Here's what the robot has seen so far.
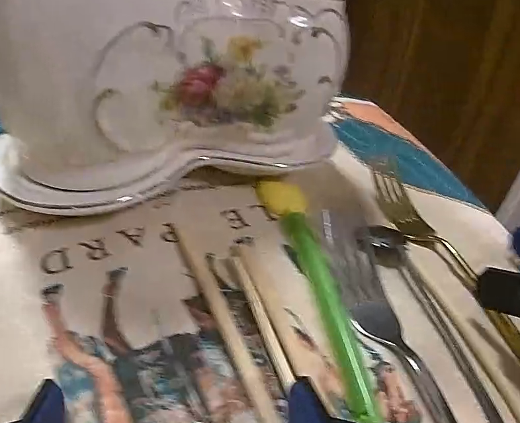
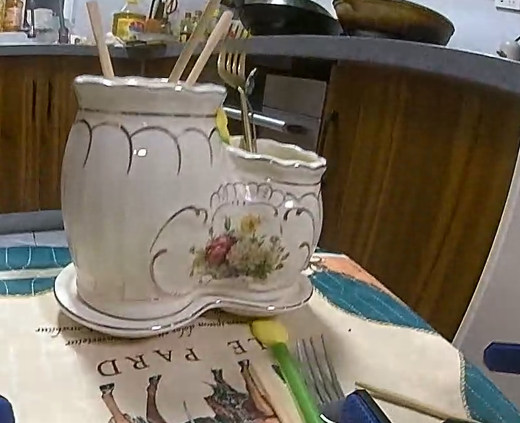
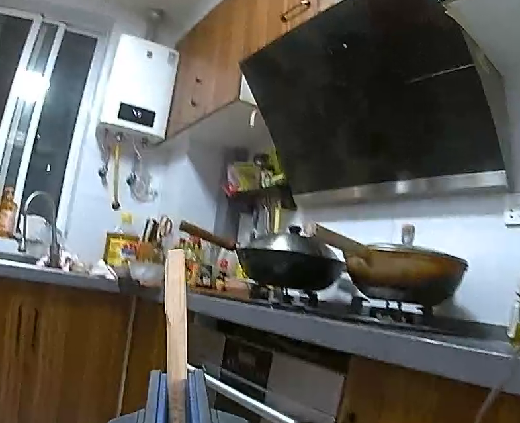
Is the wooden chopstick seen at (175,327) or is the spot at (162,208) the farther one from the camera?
The spot at (162,208)
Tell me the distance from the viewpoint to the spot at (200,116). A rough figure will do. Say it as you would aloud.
One hundred seventy-eight centimetres
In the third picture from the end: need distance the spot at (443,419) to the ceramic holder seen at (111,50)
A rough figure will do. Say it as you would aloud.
Seventeen centimetres
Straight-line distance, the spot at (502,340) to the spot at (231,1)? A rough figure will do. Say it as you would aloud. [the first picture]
Nineteen centimetres
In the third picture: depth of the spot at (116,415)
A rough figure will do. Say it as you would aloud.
One hundred thirty-nine centimetres
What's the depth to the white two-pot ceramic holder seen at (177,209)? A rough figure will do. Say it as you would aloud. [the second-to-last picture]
Twenty centimetres
